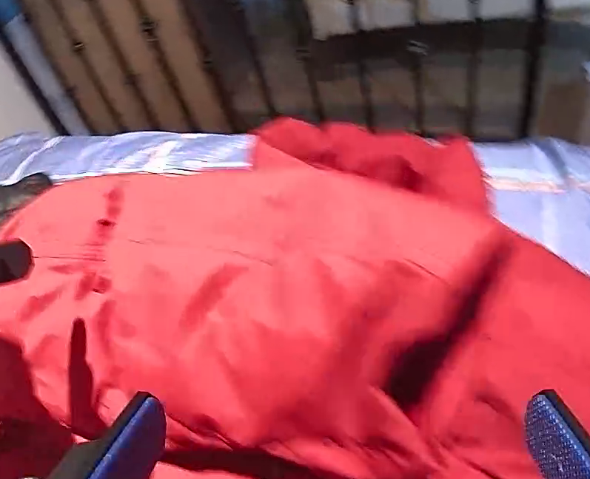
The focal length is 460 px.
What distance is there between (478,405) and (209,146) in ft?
1.581

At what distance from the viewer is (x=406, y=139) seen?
0.417m

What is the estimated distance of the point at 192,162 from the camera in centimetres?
56.6

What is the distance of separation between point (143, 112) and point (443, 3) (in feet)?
2.846

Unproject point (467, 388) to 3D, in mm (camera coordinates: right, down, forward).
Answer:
(91, 80, 222)

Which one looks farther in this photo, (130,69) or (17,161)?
(130,69)

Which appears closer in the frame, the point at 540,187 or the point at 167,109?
the point at 540,187

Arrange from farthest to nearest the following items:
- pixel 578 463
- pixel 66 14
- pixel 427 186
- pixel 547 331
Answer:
pixel 66 14 → pixel 427 186 → pixel 547 331 → pixel 578 463

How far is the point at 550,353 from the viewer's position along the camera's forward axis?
215mm

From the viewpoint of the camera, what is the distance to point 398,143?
417 millimetres

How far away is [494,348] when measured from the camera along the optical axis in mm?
222

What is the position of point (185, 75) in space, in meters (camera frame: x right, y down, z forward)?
(-0.271, -0.396, 1.036)

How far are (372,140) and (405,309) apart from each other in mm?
252

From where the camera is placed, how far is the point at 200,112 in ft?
3.706

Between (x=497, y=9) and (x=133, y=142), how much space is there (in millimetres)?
1003

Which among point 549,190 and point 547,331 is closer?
point 547,331

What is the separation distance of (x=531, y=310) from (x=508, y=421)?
0.064 metres

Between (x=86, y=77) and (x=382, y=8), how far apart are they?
0.826 m

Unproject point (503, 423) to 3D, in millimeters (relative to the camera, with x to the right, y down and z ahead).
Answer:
(114, 102, 219)

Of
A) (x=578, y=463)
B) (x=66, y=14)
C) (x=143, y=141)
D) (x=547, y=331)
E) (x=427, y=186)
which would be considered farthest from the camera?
(x=66, y=14)

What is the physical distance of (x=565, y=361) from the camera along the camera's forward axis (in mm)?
212

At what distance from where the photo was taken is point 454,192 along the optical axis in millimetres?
350

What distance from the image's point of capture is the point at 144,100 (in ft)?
3.695
